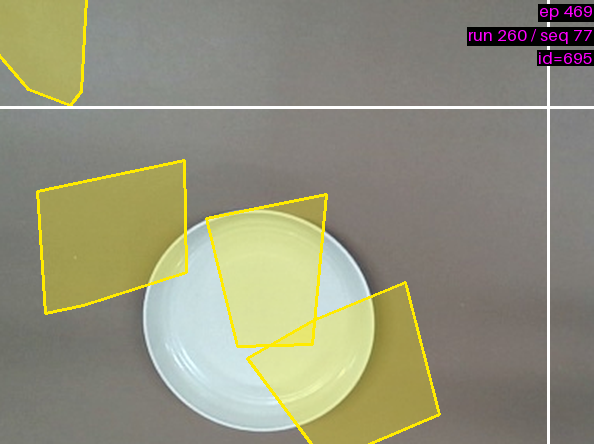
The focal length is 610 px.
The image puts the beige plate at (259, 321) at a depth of 54 cm.
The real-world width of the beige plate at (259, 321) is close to 20 cm.
